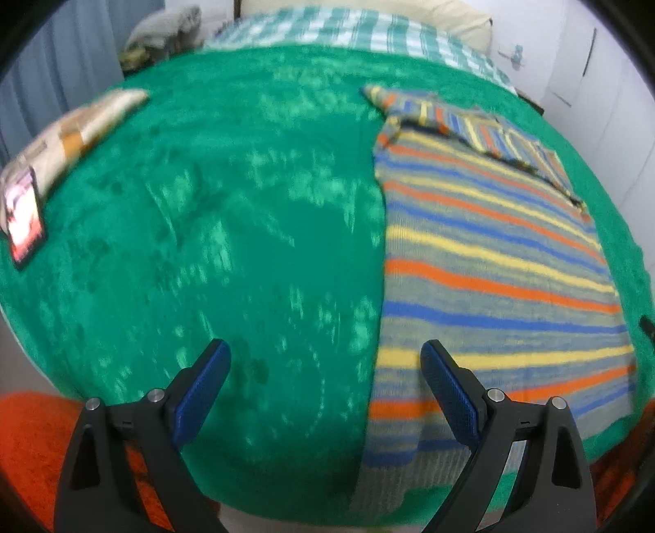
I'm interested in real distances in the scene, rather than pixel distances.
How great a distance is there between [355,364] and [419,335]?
39 mm

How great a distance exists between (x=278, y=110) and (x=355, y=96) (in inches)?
4.97

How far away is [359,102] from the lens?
0.298 m

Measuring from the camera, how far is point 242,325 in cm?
13.0

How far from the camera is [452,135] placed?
0.261m

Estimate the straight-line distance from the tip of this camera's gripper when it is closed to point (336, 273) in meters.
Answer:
0.038

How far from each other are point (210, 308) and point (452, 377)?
12.8cm

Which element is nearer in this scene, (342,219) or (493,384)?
(493,384)

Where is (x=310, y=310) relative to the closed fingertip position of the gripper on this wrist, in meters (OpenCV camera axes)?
(-0.009, -0.011, 0.008)

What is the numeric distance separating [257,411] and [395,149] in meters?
0.250

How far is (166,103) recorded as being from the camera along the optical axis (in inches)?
12.01

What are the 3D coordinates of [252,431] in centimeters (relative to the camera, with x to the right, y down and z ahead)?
(-3.7, 8.2, 10.2)

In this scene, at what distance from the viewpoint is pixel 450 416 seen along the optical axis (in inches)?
2.95

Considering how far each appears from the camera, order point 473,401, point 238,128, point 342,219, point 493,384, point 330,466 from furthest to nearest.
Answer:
point 238,128 > point 342,219 > point 493,384 > point 330,466 > point 473,401

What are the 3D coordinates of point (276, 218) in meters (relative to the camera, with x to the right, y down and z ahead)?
(-0.034, -0.034, 0.172)

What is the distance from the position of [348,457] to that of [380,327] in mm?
74

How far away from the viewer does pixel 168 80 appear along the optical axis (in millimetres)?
416

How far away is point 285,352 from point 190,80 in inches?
23.33

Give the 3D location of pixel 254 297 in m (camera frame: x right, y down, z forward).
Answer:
(-0.041, 0.017, 0.140)

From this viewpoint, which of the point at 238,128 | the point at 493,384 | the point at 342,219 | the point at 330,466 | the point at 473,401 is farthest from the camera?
the point at 238,128

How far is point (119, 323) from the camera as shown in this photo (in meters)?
0.121

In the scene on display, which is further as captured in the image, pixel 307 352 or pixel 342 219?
pixel 342 219

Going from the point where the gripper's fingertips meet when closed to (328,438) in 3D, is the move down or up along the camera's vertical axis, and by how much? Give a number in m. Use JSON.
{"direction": "down", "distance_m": 0.050}

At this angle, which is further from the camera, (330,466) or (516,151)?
(516,151)

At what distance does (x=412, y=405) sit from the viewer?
0.111 metres

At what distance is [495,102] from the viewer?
462mm

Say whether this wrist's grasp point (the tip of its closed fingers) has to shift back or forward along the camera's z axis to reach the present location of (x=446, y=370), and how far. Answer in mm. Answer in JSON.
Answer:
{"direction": "back", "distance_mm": 44}
